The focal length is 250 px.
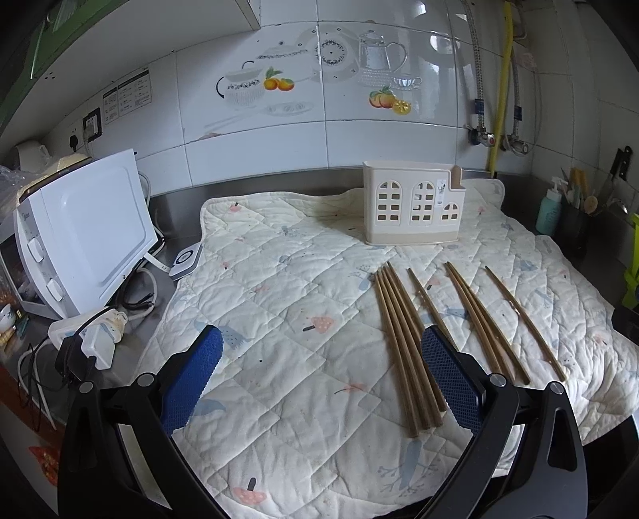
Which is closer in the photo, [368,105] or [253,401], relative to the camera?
[253,401]

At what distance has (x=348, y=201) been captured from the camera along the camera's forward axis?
528 mm

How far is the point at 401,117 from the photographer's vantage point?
1.566 ft

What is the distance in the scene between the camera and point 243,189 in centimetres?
52.1

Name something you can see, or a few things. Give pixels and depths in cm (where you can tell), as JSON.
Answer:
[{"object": "white toaster oven", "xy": [84, 231]}, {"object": "quilted cream mat", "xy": [300, 319], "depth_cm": 29.3}, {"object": "cream utensil holder", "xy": [413, 204], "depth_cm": 39.7}]

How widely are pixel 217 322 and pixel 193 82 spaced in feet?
1.681

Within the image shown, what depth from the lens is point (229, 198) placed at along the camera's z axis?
51.1cm

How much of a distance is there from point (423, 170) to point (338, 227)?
21.5 cm

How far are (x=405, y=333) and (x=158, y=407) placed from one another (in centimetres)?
25.6

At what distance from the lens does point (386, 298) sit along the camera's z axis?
1.028 feet

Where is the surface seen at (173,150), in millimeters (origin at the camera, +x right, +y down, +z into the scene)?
(-354, -256, 470)

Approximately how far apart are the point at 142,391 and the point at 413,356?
24.3 centimetres

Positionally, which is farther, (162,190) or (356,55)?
(162,190)

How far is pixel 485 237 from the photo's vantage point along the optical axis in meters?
0.441

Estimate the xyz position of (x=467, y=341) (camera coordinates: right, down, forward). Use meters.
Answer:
(0.168, 0.097, 0.237)

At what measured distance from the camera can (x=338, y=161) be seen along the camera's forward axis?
527mm

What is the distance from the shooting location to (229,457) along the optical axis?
0.147m

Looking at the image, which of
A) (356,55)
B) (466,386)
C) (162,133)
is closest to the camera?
(466,386)
